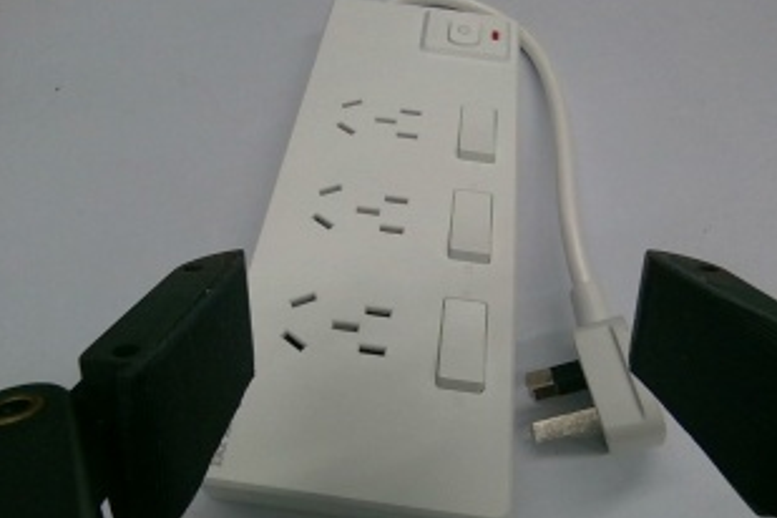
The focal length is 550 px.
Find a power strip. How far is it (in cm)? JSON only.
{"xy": [368, 436], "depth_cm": 14.9}
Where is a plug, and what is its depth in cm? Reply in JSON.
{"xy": [624, 418], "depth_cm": 14.7}
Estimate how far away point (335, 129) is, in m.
0.205
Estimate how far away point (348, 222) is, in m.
0.184
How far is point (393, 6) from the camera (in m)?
0.244
